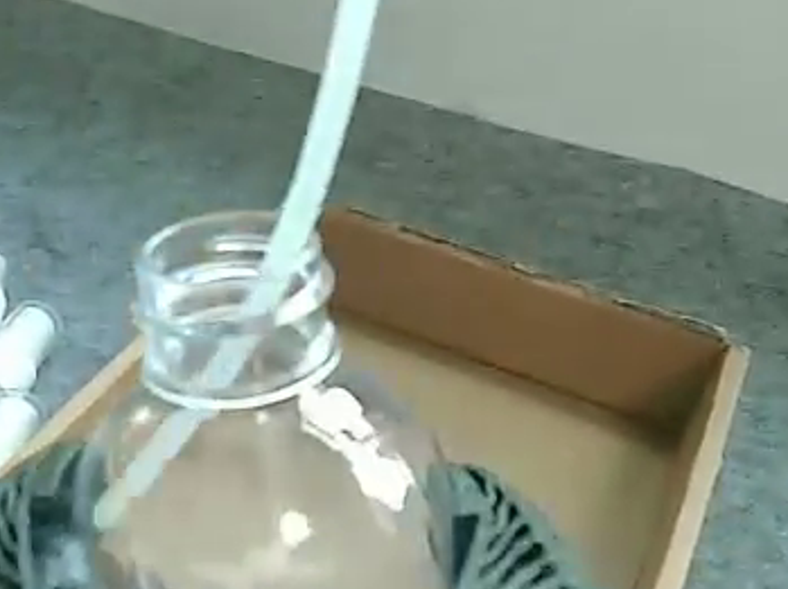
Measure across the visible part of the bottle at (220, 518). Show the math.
True size ≈ 3.9 cm
Endpoints: (78, 525), (446, 509)
Size in the image = √((446 - 78)² + (525 - 509)²) = 368 px
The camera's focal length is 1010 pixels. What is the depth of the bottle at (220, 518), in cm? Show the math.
Depth = focal length × true size / size in the image = 1010 × 3.9 / 368 = 10.7 cm
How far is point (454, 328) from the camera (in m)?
0.34
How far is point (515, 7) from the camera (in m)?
0.45
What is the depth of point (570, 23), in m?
0.44
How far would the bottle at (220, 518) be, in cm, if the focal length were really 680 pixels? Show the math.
Depth = focal length × true size / size in the image = 680 × 3.9 / 368 = 7.2 cm
